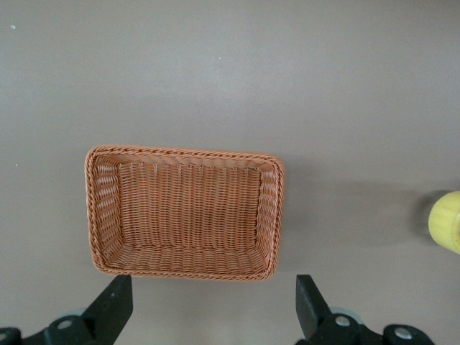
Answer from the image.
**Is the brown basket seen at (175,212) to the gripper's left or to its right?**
Left.

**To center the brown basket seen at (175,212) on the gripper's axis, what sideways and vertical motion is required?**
4.1 inches to the left / 1.7 inches down.

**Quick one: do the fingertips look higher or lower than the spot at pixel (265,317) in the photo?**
Higher.

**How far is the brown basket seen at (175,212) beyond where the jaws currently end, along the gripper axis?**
Around 15.1 inches.

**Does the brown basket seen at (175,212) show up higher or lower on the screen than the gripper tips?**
Higher.

